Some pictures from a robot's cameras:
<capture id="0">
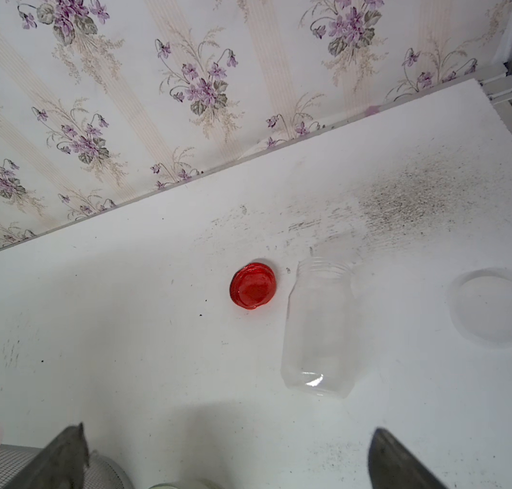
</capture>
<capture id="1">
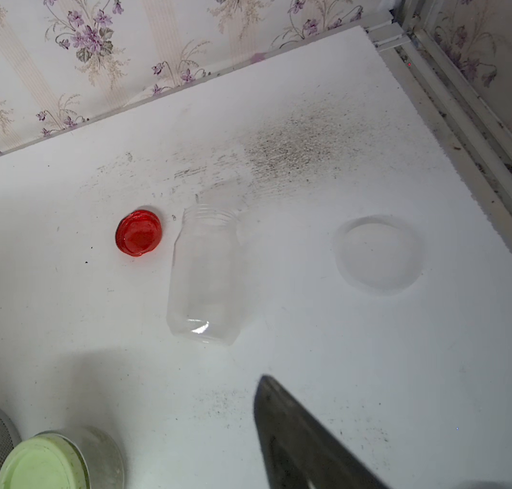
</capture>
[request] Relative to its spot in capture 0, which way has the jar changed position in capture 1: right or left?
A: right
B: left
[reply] B
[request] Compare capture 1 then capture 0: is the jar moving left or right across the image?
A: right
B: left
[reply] A
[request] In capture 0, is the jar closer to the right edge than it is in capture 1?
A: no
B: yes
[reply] B
